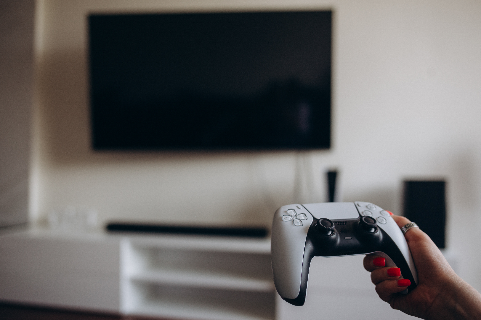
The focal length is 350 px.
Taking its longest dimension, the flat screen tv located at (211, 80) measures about 1.2 meters.
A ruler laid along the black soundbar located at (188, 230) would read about 0.8 meters.
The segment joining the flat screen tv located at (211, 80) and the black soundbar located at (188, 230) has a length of 0.8 meters.
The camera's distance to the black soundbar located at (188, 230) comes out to 1.7 meters.
